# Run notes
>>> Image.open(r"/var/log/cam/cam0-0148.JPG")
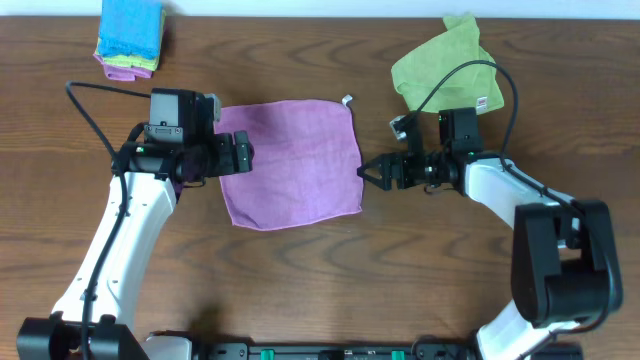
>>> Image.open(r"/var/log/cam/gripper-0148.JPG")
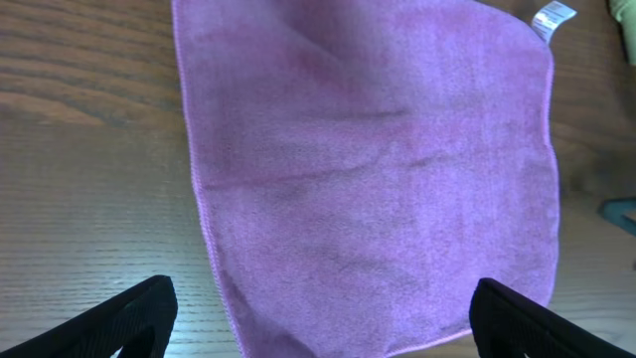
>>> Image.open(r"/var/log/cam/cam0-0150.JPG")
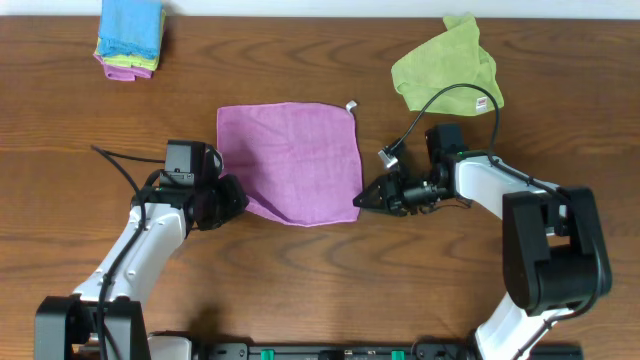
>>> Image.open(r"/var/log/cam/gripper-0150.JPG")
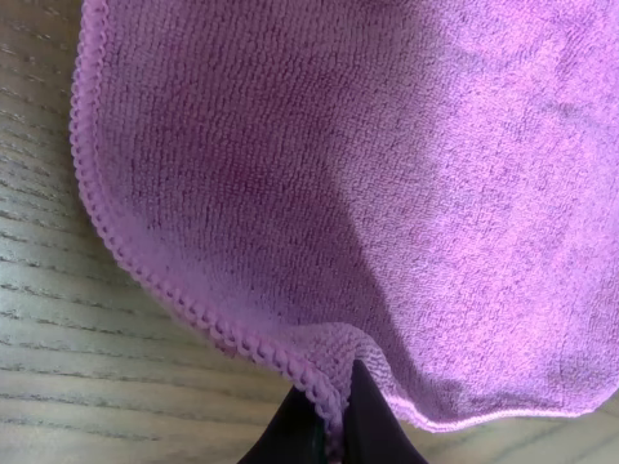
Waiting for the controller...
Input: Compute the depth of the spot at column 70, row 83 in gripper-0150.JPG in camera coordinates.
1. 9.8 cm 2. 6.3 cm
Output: 1.
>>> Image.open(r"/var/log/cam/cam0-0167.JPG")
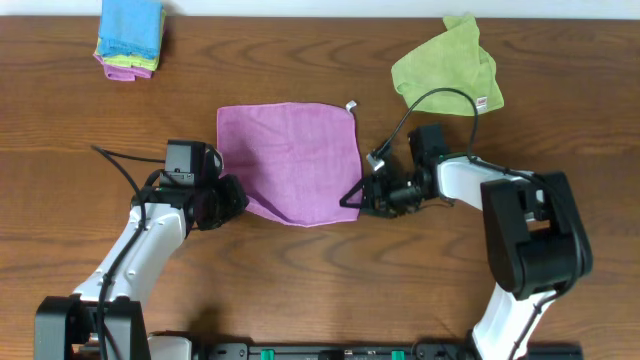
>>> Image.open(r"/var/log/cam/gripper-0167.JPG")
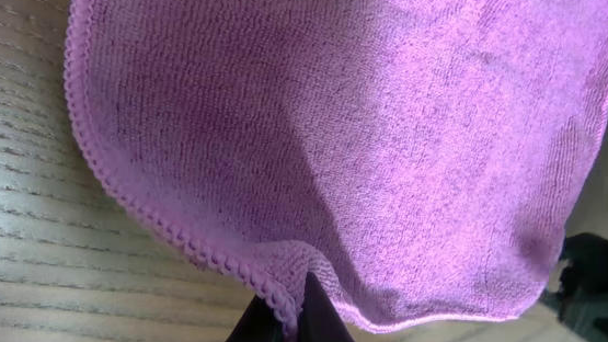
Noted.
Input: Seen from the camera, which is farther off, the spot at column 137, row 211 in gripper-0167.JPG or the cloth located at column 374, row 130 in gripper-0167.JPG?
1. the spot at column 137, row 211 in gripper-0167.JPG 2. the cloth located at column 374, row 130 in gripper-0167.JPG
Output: 2.
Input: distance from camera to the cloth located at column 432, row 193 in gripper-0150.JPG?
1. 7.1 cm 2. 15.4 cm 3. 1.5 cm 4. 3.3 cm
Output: 2.
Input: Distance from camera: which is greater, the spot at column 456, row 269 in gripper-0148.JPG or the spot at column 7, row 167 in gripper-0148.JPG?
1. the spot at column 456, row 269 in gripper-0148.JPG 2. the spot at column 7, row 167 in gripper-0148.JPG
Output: 1.
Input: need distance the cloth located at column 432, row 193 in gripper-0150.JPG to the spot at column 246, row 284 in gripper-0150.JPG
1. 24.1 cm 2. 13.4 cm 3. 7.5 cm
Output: 3.
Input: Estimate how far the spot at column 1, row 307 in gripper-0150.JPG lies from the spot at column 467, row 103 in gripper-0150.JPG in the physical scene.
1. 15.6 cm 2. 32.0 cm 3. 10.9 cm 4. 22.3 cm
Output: 1.
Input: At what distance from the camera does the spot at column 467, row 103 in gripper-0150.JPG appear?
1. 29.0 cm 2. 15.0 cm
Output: 2.
